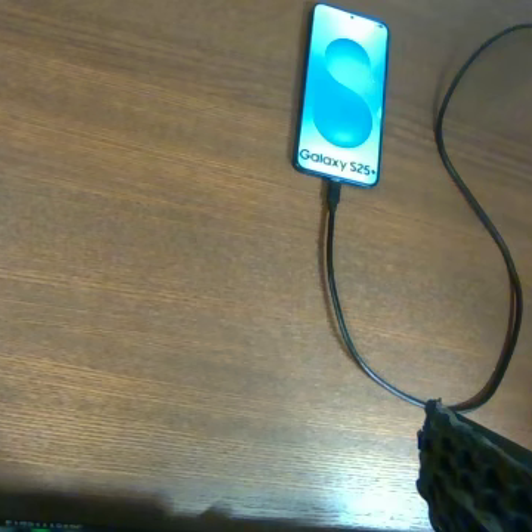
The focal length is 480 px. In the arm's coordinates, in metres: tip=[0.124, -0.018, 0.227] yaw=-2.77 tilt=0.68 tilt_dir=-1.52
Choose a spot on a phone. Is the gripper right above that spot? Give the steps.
Phone: pixel (349, 42)
Where the gripper would land: (105, 379)
Offset right in the picture ≈ 0.193 m
Offset up in the picture ≈ 0.286 m
Picture right, in the arm's axes = (cos(yaw), sin(yaw)) = (cos(-2.77), sin(-2.77)) = (-0.932, -0.363)
Picture up, in the arm's axes = (-sin(yaw), cos(yaw)) = (0.363, -0.932)
Move = offset right × picture right + offset up × picture up = 0.193 × (-0.932, -0.363) + 0.286 × (0.363, -0.932) = (-0.076, -0.337) m
Goal = tip + move = (0.124, -0.018) + (-0.076, -0.337) = (0.048, -0.355) m
Length of the move = √((-0.076)² + (-0.337)²) = 0.345 m
Lined up (within 0.02 m)? 0.345 ≥ 0.02, so no
